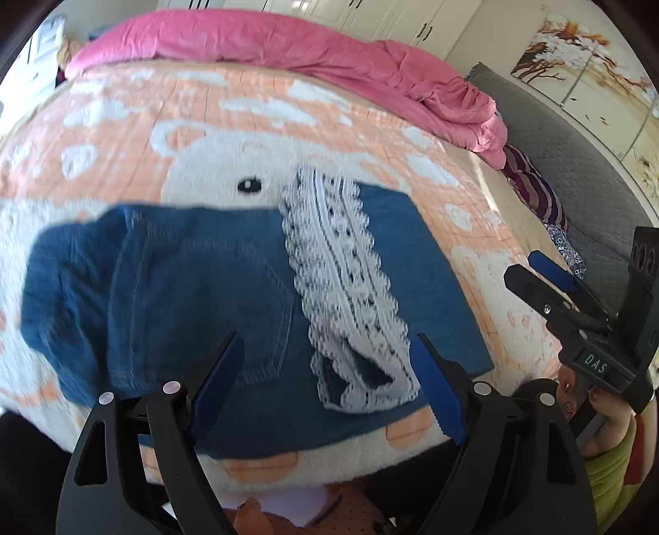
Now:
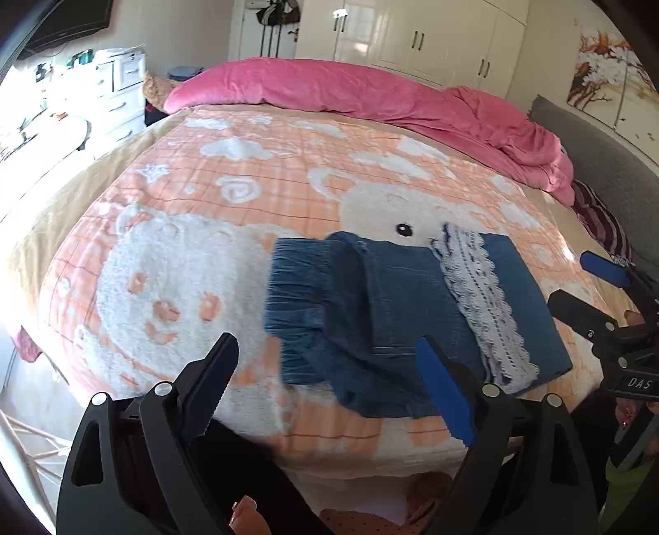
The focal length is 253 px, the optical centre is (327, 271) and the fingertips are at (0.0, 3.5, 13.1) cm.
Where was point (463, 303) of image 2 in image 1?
[304, 277]
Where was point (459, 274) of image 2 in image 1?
[308, 233]
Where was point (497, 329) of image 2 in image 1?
[353, 315]
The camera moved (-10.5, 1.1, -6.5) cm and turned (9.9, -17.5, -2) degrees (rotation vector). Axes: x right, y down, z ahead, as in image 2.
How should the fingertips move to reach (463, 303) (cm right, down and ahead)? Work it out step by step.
Same point in image 1: (304, 277)
Lens distortion: too large to triangulate
Depth by eye: about 23.0 cm
Right of the camera: about 13.8 cm
Down from the camera: about 3.4 cm
From the fingertips = (right, down, depth) - fingertips = (13.8, 3.4, 23.0) - (0.0, 3.5, 13.1) = (13.8, -0.1, 9.9) cm
Between the fingers? no
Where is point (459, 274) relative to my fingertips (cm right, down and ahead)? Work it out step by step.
Same point in image 1: (308, 233)
Lens distortion: too large to triangulate
Depth by eye: about 24.9 cm
Right of the camera: about 14.4 cm
Down from the camera: about 0.4 cm
From the fingertips = (right, down, depth) - fingertips = (14.4, 0.4, 24.9) - (0.0, 3.5, 13.1) = (14.4, -3.1, 11.8) cm
Between the fingers? no
